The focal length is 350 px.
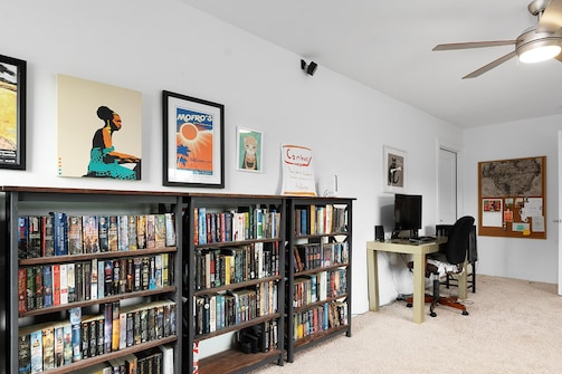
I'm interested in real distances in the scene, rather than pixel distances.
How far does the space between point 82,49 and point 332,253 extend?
7.56 ft

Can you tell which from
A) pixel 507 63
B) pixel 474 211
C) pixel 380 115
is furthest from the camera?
pixel 474 211

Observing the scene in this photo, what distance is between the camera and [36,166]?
1.93 metres

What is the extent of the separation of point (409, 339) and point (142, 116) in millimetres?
2759

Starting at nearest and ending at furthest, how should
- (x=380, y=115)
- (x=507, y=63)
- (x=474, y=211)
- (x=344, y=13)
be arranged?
1. (x=344, y=13)
2. (x=507, y=63)
3. (x=380, y=115)
4. (x=474, y=211)

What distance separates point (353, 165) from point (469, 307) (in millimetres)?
2106

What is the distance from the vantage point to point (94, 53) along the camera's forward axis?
2.15 meters

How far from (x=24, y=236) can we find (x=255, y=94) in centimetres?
186

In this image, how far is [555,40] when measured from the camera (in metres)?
2.14

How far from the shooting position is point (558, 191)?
4.72m

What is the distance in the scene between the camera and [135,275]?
198 centimetres

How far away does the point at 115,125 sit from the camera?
2.16 m

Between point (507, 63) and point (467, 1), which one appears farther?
point (507, 63)

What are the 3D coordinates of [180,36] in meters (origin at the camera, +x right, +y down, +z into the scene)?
(-0.68, -1.03, 2.52)

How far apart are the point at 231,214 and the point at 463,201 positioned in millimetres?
4860

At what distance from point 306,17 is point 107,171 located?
1.72 metres

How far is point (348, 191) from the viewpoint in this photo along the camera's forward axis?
3.70 metres

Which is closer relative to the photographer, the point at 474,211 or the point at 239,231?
the point at 239,231

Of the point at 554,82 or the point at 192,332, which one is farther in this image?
the point at 554,82

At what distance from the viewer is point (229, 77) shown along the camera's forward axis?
2.78 metres

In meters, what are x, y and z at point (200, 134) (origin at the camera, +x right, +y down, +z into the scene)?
(-0.56, -0.37, 2.56)

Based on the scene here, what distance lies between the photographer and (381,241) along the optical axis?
12.8ft

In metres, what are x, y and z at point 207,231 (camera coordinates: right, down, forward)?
(-0.46, 0.29, 2.26)
